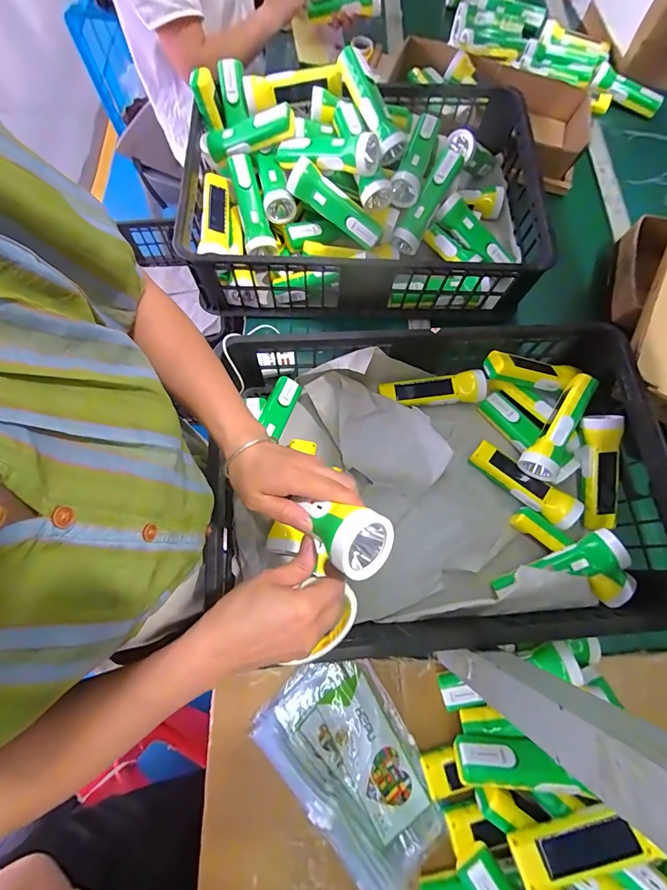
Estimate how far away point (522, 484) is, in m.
0.557
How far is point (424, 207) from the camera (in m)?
0.636
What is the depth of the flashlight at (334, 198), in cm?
61.2
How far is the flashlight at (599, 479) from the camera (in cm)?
56.1
